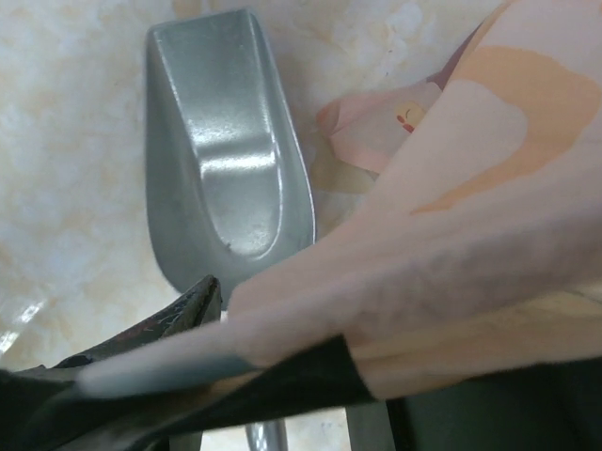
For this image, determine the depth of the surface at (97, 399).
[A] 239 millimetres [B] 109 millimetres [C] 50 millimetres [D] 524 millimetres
[C]
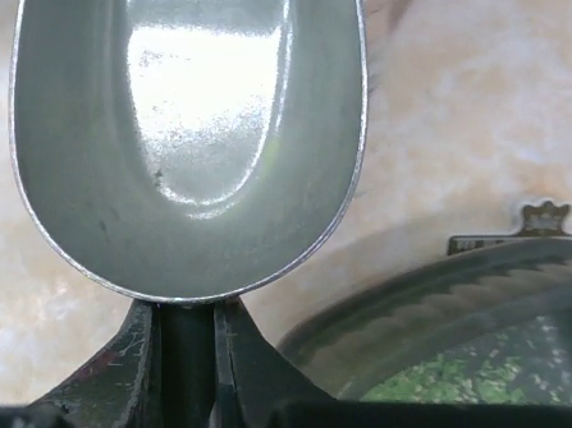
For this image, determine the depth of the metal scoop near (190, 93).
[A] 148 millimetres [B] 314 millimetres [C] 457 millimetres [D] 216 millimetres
[A]
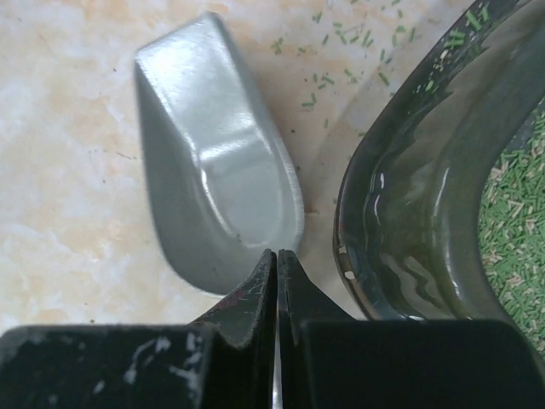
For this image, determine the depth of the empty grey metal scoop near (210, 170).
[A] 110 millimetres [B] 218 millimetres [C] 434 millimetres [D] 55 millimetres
[B]
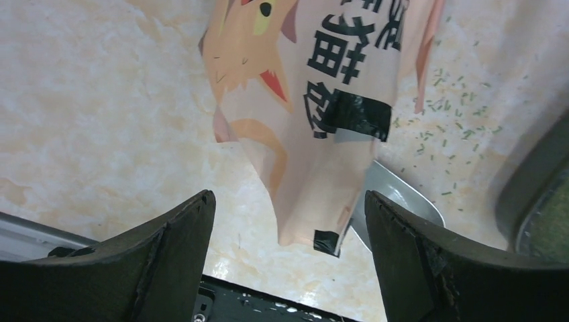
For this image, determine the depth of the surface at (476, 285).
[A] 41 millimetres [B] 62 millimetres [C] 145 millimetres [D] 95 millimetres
[B]
